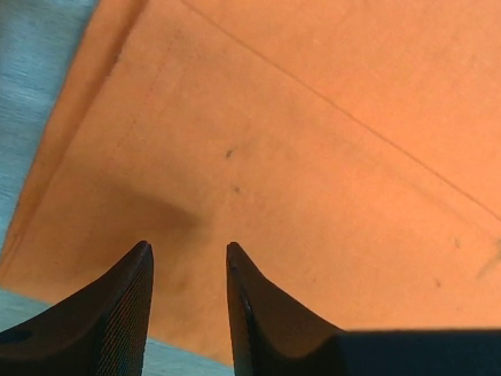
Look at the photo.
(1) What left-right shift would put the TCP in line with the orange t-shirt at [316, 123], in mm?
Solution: 47 mm to the right.
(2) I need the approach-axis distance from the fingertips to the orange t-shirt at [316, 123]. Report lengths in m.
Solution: 0.046 m.
